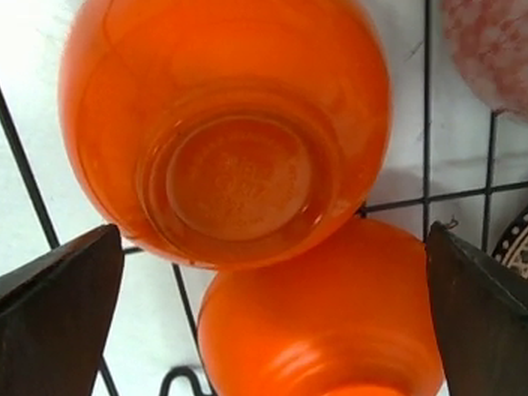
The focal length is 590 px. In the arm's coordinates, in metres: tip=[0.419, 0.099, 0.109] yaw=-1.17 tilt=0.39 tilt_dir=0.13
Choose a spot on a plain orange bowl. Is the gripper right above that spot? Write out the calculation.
Plain orange bowl: at (225, 84)
Going straight down, the gripper lands at: (267, 213)
Offset right in the image ≈ -0.009 m
Offset up in the image ≈ 0.037 m
Image right, in the arm's axes = (cos(yaw), sin(yaw)) = (cos(-1.17), sin(-1.17)) = (0.390, -0.921)
Image up, in the arm's axes = (-sin(yaw), cos(yaw)) = (0.921, 0.390)
Move = offset right · image right + offset up · image up = -0.009 · (0.390, -0.921) + 0.037 · (0.921, 0.390) = (0.031, 0.023) m
Goal = tip + move = (0.419, 0.099) + (0.031, 0.023) = (0.450, 0.122) m
Distance to move = √(0.031² + 0.023²) = 0.039 m
Lined up (within 0.02 m)? 0.039 ≥ 0.02, so no
